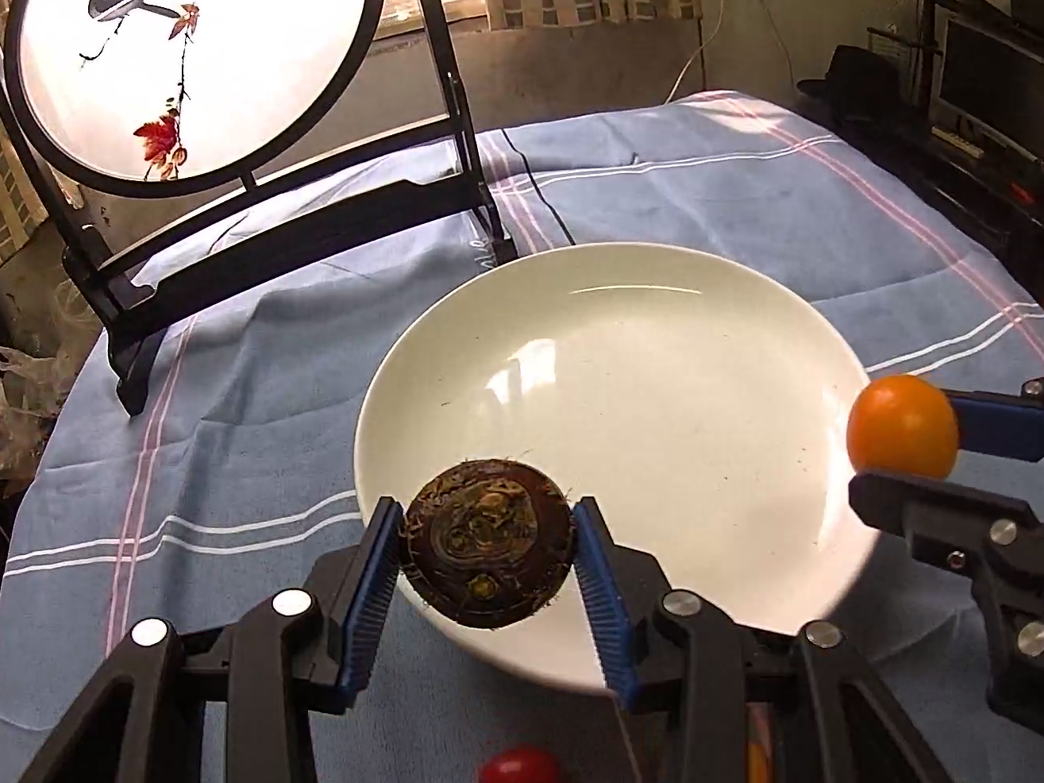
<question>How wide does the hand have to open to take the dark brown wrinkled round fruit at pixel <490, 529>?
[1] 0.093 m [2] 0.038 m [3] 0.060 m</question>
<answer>[2] 0.038 m</answer>
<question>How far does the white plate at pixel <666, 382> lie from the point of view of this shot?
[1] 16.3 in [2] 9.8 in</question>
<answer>[2] 9.8 in</answer>
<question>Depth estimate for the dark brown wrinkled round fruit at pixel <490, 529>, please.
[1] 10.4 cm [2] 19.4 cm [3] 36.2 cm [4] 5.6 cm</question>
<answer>[1] 10.4 cm</answer>
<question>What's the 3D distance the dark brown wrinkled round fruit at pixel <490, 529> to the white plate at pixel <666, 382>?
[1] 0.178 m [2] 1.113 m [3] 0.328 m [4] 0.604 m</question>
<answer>[1] 0.178 m</answer>
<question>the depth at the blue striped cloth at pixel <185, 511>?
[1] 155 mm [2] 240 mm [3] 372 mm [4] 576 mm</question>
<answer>[2] 240 mm</answer>
